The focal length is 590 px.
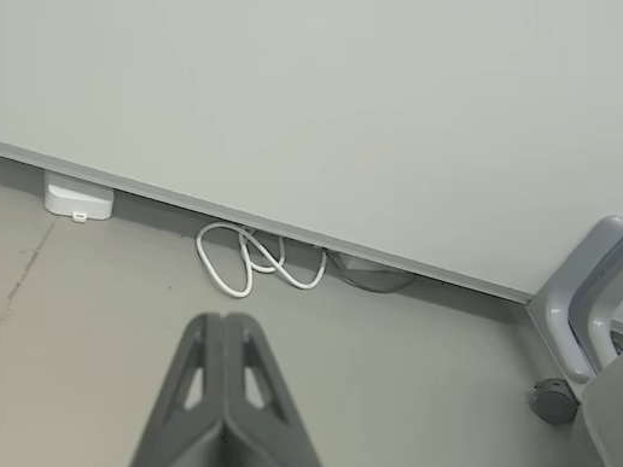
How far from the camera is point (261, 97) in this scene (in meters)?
0.729

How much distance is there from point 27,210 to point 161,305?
23.6 cm

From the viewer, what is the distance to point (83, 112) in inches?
28.49

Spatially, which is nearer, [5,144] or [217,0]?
[217,0]

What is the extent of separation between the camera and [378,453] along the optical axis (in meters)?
0.674

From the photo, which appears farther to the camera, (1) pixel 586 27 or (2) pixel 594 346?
(2) pixel 594 346

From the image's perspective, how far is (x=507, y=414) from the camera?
0.819 m

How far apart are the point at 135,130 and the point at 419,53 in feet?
1.158

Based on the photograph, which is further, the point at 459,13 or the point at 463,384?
the point at 463,384

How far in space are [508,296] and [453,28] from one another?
17.04 inches

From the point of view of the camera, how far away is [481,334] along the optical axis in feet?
3.099

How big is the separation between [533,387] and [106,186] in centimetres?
68.2

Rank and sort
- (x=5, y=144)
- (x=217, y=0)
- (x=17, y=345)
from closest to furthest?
(x=17, y=345) → (x=217, y=0) → (x=5, y=144)

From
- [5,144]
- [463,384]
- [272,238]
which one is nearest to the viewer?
[5,144]

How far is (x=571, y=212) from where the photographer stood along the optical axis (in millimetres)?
854

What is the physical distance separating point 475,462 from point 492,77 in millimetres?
461

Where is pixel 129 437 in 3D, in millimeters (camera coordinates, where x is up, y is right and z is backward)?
(-207, -182, -564)

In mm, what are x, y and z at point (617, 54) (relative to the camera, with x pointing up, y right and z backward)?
(201, 346, -729)

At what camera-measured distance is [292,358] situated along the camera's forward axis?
2.429 feet

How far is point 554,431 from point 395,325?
0.257m

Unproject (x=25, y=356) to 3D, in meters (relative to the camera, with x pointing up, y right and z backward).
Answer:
(-0.131, -0.303, -0.589)

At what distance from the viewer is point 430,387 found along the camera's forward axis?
0.798m

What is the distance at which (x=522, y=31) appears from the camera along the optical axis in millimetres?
706
